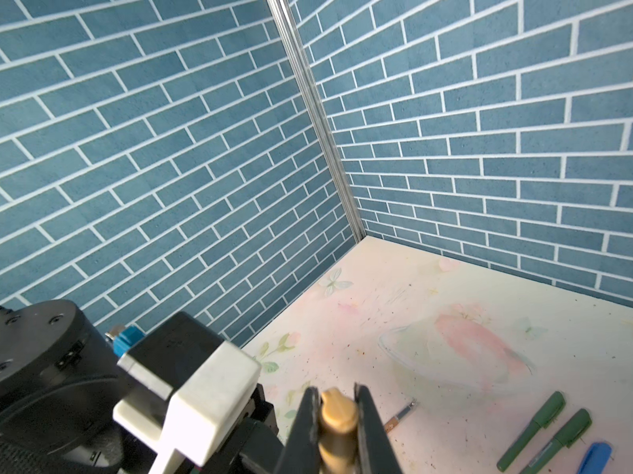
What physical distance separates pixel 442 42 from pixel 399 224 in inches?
17.03

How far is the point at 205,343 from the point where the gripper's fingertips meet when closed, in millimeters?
56

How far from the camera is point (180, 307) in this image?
677 millimetres

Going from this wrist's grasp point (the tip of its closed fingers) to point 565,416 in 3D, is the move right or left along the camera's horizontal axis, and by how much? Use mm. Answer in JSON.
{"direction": "right", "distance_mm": 346}

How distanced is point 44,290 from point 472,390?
79.2 cm

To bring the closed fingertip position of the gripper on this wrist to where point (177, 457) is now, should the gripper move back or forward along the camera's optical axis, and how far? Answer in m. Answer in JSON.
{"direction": "forward", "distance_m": 0.020}

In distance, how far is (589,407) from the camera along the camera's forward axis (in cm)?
33.8

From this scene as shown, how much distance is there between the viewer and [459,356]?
1.535 feet

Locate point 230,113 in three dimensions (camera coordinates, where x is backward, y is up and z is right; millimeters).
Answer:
(-667, 275, -201)

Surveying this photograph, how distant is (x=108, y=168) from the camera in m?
0.56

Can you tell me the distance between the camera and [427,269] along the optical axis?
67.4 cm

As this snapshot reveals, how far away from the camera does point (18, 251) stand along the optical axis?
509 millimetres

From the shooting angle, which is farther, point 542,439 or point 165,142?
point 165,142

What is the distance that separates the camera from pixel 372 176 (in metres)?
0.76

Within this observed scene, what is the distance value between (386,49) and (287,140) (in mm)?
330

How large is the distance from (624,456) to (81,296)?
35.70 inches

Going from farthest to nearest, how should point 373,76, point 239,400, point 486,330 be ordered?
point 373,76 → point 486,330 → point 239,400

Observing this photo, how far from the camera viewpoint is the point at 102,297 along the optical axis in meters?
0.59

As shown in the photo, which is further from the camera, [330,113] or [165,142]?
[330,113]

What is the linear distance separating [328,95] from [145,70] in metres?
0.41

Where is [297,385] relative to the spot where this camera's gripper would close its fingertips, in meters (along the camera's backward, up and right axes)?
(-0.471, -0.244, -0.043)

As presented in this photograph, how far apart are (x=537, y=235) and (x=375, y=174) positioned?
0.40m

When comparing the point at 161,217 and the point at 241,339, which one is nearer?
the point at 161,217

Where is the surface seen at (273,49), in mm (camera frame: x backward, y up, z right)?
(-700, 439, -103)

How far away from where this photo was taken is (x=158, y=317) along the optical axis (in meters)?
0.65

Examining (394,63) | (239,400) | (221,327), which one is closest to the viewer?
(239,400)

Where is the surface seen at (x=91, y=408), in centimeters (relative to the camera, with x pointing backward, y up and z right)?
(-13.1, -7.6, -10.6)
